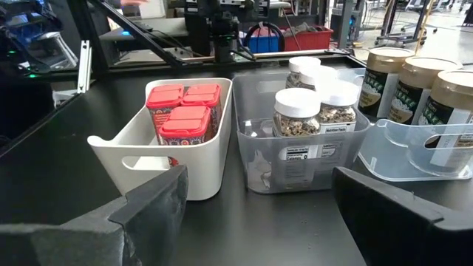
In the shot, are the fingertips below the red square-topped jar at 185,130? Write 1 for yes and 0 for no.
1
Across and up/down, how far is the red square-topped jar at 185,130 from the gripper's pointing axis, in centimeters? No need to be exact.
left: 7 centimeters, then down: 3 centimeters
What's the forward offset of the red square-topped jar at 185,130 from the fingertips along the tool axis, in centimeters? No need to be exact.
~14 centimeters
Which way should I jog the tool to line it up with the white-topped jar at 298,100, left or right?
right
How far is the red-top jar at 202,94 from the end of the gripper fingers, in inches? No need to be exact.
~10 inches
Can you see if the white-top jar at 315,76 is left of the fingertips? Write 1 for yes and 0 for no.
0
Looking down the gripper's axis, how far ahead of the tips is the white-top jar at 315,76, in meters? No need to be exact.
~0.20 meters
